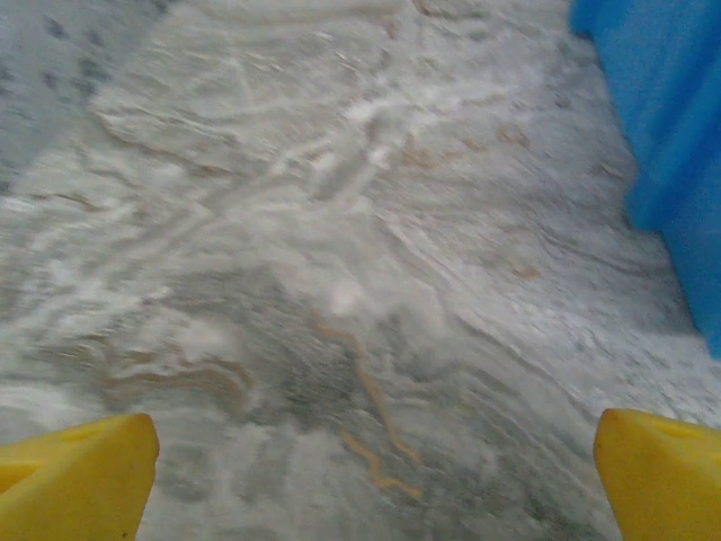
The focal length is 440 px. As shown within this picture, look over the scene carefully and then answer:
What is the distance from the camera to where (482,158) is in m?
0.194

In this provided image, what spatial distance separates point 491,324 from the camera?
0.492 feet

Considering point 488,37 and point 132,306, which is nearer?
point 132,306

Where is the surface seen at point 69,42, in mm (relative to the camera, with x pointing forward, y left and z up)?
(281, 191, 147)

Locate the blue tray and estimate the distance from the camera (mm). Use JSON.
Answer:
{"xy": [676, 158], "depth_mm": 135}

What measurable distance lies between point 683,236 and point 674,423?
91mm

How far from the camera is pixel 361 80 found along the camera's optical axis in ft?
0.775

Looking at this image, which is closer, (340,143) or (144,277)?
(144,277)

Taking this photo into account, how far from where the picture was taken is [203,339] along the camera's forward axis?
0.158 metres

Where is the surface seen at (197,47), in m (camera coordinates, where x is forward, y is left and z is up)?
(0.275, 0.106, 0.140)

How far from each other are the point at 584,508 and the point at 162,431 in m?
0.127

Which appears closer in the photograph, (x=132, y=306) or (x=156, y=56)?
(x=132, y=306)

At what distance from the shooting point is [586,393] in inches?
5.27

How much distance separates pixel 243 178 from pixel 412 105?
91 mm

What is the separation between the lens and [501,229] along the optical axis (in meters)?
0.172

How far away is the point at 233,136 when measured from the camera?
0.724 ft

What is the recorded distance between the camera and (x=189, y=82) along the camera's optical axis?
0.830ft

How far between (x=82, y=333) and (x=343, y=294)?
10.0 cm
